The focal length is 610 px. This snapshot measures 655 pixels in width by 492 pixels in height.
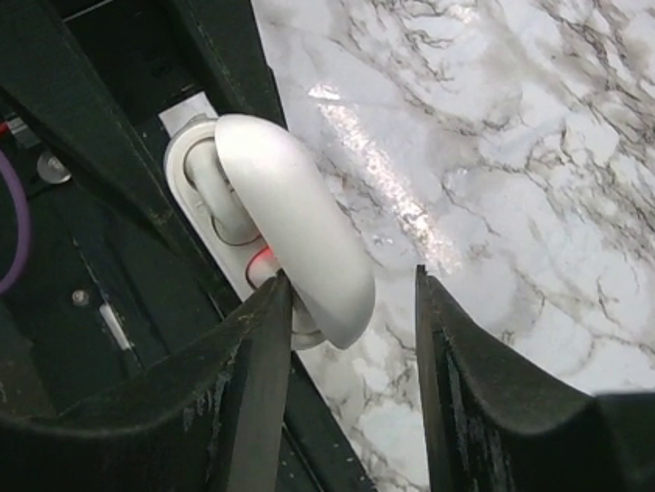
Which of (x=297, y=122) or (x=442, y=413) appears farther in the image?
(x=297, y=122)

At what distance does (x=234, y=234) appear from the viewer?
0.149 metres

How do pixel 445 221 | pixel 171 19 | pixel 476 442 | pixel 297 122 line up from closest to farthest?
pixel 476 442
pixel 171 19
pixel 445 221
pixel 297 122

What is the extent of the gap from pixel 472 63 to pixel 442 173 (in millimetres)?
90

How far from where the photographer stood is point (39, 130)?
151 millimetres

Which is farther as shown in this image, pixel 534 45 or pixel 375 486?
pixel 534 45

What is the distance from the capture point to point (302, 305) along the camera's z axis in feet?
0.505

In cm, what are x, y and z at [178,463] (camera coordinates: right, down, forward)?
(-1.6, 2.3, 6.9)

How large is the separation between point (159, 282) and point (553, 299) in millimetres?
271

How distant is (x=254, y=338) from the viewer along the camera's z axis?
0.352 feet

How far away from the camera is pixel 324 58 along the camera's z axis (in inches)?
18.06

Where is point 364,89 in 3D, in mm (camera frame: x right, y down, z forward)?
(28, -117, 450)

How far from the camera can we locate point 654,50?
1.400ft

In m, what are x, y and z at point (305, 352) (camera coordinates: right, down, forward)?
(-0.014, 0.071, 0.417)

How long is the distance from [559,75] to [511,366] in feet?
1.312

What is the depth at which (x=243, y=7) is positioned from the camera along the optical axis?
0.486ft

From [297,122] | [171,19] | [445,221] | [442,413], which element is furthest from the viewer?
[297,122]

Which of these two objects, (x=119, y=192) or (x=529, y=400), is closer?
(x=529, y=400)

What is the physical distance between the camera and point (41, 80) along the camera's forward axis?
13.8 cm

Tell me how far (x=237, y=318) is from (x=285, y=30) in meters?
0.395

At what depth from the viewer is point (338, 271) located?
0.144 metres

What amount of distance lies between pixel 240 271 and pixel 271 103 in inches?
1.71

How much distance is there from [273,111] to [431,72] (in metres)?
0.317
